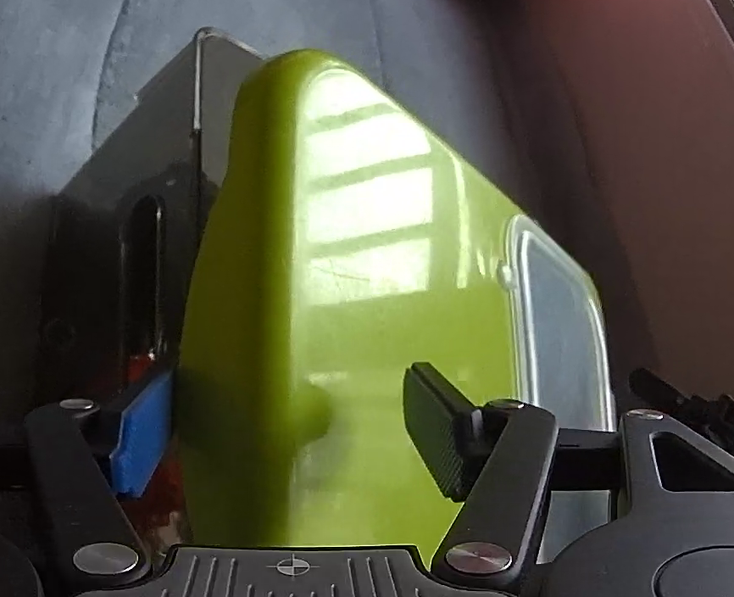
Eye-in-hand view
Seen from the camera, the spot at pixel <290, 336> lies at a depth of 12.8 centimeters.
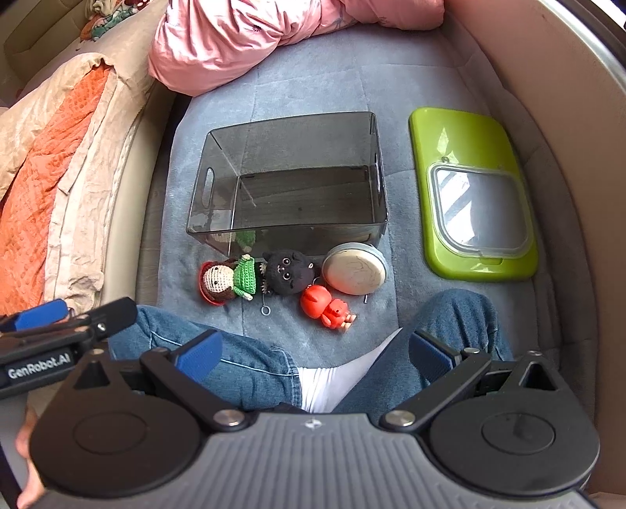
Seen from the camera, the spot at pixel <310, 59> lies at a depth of 65.8 centimeters.
